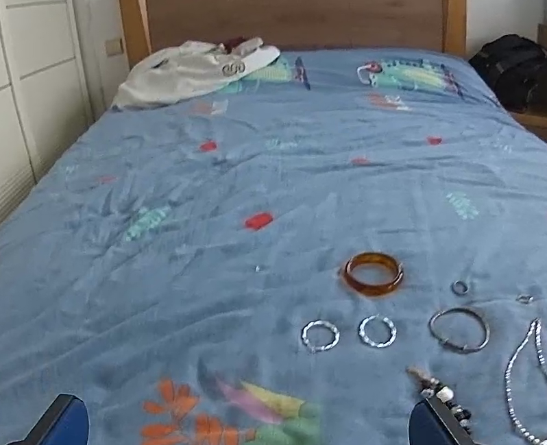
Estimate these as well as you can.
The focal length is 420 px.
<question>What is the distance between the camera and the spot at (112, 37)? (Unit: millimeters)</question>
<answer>Roughly 1805 mm.</answer>
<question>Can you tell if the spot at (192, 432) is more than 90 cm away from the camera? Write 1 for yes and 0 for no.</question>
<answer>0</answer>
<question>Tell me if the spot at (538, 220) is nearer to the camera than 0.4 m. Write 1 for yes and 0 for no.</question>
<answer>0</answer>
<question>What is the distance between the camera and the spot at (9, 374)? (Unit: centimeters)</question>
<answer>About 40.7 cm.</answer>
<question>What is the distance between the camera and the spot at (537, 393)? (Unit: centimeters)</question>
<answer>The camera is 34.9 cm from the spot at (537, 393).</answer>
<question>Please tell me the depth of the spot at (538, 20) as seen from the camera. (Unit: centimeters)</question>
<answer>Estimated at 168.3 cm.</answer>
